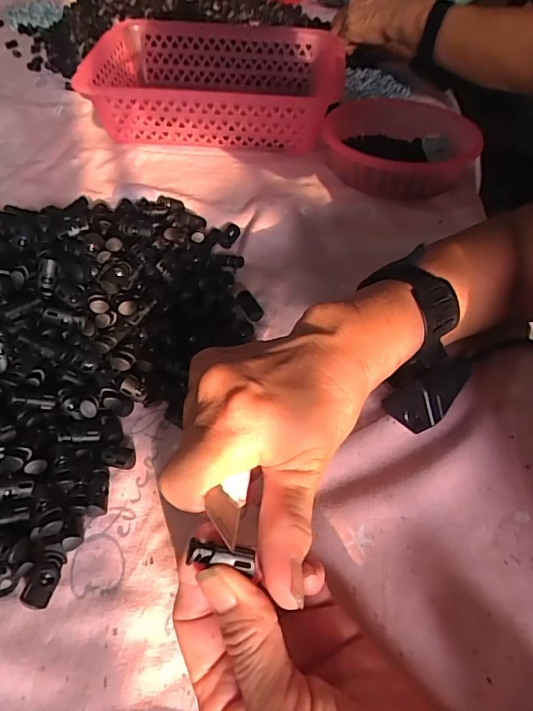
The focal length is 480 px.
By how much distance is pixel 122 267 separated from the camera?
353 millimetres

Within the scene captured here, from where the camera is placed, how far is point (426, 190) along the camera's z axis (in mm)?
522

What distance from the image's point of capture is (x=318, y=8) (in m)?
1.014

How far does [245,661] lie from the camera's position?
17.1 centimetres

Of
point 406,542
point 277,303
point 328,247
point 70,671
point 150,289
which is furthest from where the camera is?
point 328,247

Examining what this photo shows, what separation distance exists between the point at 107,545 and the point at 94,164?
44.5 cm

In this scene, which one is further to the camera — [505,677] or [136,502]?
[136,502]

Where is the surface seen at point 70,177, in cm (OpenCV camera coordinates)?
(-21.7, -19.7, 52.3)

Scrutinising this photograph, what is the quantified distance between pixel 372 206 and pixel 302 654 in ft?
1.422

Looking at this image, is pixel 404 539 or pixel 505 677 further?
pixel 404 539

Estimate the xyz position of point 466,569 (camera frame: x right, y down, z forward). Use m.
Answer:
(0.110, 0.118, 0.265)

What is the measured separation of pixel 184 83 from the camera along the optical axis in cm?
67.7

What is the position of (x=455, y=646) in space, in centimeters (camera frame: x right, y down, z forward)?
(9.4, 14.4, 23.8)

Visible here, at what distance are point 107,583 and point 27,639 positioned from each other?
0.043 metres

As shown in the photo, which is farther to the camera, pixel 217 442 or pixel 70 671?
pixel 70 671

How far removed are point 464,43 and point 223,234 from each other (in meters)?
0.397

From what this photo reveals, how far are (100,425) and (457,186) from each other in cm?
44.2

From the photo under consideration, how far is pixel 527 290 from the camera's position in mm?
365

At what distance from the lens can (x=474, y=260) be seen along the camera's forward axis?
0.324 m

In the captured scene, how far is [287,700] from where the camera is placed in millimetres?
160

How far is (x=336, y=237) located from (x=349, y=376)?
0.261 meters

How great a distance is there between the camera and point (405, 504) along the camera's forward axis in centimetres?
28.5

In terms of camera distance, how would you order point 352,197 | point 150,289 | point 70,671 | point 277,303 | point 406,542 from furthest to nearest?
point 352,197 > point 277,303 > point 150,289 > point 406,542 > point 70,671
